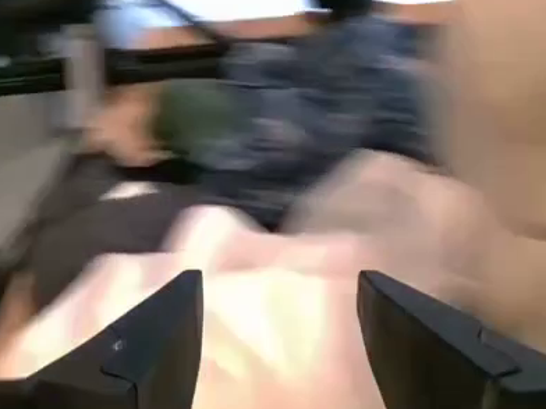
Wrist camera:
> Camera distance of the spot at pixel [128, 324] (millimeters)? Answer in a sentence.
The distance between the lens and the spot at pixel [128, 324] is 73 mm.
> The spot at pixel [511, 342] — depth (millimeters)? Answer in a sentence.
The estimated depth of the spot at pixel [511, 342] from the camera is 71 mm.
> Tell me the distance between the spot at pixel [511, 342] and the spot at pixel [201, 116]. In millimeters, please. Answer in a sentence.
The estimated distance from the spot at pixel [201, 116] to the spot at pixel [511, 342] is 415 mm.
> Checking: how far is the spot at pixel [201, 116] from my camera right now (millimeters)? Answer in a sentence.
In camera coordinates, the spot at pixel [201, 116] has a depth of 456 mm.
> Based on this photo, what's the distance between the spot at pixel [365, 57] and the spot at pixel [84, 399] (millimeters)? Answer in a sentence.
Going straight from the spot at pixel [365, 57] to the spot at pixel [84, 399] covers 468 mm.
